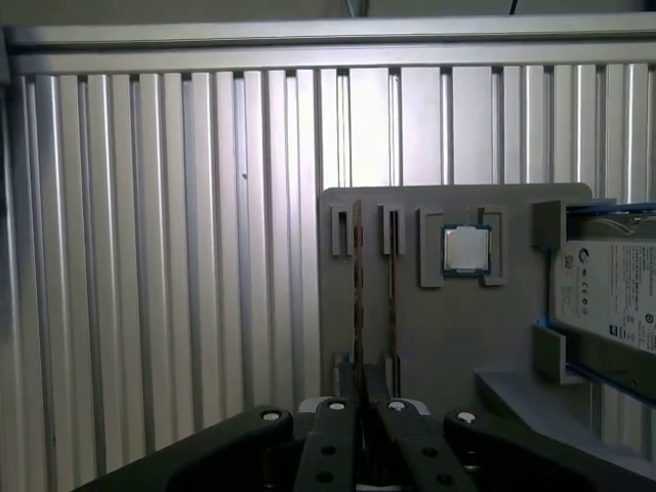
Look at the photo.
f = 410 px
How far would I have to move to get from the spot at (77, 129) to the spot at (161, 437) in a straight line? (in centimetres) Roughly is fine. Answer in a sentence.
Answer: The actual distance between the spot at (77, 129) and the spot at (161, 437) is close to 25cm.
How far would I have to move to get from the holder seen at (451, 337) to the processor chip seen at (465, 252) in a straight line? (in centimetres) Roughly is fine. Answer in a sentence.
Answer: The actual distance between the holder seen at (451, 337) and the processor chip seen at (465, 252) is close to 7cm.
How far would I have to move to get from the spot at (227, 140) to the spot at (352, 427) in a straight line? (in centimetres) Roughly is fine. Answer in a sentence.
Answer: The actual distance between the spot at (227, 140) and the spot at (352, 427) is close to 25cm.
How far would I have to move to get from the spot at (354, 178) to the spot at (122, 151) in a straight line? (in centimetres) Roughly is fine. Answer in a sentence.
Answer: The actual distance between the spot at (354, 178) and the spot at (122, 151) is close to 18cm.
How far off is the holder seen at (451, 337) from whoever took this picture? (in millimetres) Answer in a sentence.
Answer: The holder seen at (451, 337) appears at a camera distance of 305mm.
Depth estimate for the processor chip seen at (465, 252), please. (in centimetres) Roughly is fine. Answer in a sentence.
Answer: Along the camera's viewing axis, the processor chip seen at (465, 252) is 29cm out.
